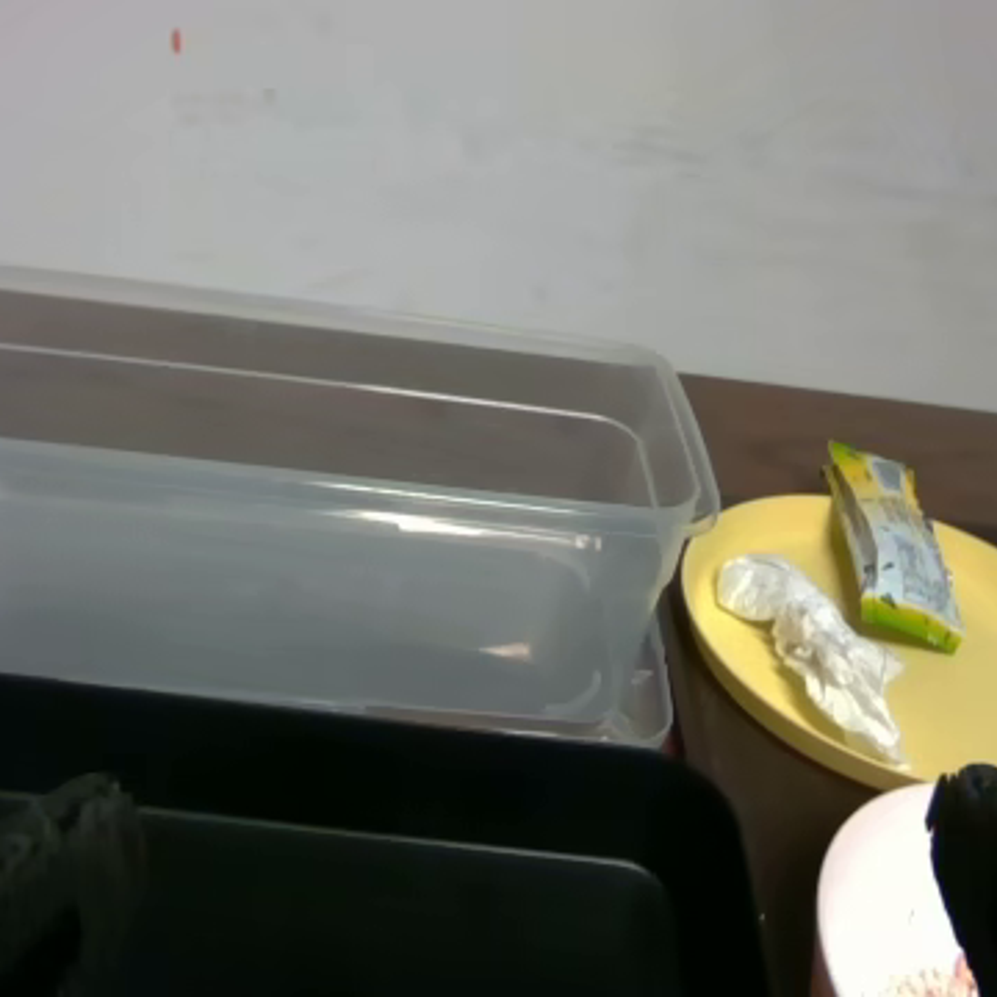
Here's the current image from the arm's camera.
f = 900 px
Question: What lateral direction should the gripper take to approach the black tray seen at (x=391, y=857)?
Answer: Left

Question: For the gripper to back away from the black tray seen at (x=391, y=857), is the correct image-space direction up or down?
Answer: Up

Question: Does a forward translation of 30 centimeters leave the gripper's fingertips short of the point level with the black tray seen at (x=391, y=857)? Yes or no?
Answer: No

